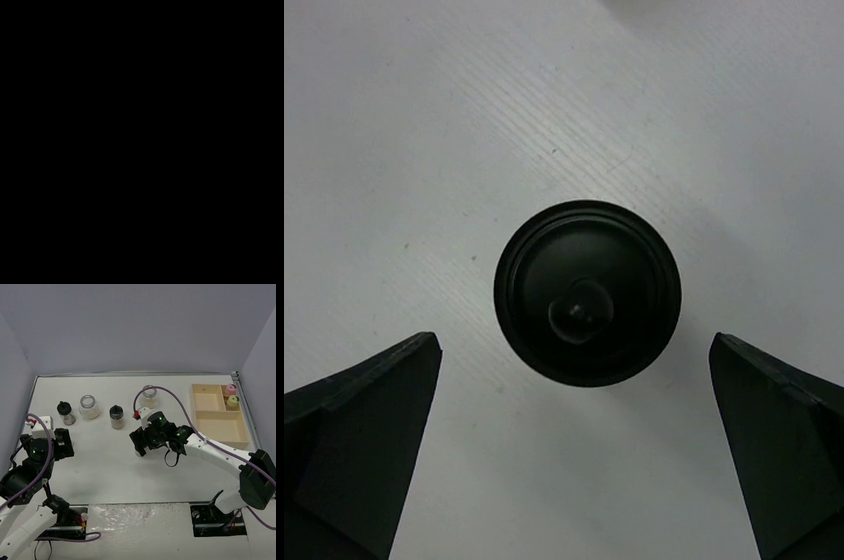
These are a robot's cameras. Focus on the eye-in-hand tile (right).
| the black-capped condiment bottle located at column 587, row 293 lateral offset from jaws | right 0.004 m |
